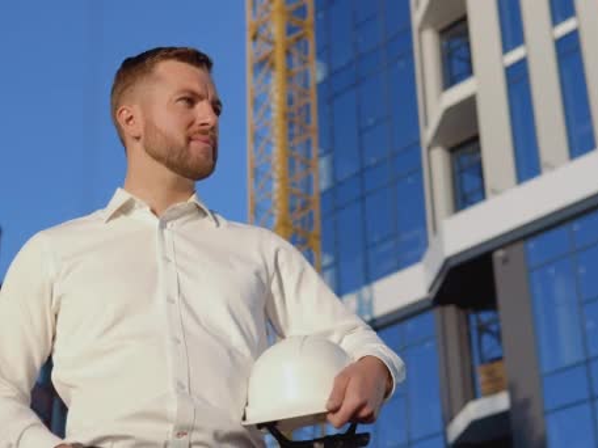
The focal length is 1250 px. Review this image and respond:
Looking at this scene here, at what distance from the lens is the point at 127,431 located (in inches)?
135

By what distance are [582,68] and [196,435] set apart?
28118 mm

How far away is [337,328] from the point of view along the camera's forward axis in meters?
3.90

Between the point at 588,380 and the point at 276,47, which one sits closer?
the point at 588,380

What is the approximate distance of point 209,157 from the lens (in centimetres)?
397

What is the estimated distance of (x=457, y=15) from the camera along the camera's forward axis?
1514 inches

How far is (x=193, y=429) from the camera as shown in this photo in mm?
3434

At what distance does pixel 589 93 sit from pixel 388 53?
1236 cm

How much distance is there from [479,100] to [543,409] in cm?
889

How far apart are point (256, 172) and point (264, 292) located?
50.1m

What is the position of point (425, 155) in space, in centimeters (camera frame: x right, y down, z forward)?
(383, -208, 3793)

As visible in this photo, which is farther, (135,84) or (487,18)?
(487,18)

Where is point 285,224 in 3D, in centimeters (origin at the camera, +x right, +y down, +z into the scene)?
(-54, 3, 4872)

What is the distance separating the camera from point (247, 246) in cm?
407

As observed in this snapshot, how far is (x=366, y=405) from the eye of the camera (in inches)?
131

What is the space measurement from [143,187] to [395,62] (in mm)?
37206

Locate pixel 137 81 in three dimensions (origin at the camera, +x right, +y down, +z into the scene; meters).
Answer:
(-0.53, -0.46, 4.08)

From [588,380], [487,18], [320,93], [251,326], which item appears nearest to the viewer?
[251,326]

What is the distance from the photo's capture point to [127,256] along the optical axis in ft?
12.7

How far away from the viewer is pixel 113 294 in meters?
3.72

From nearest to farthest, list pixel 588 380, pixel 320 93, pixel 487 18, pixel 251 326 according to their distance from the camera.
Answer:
pixel 251 326
pixel 588 380
pixel 487 18
pixel 320 93

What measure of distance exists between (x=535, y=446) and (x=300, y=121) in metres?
22.5
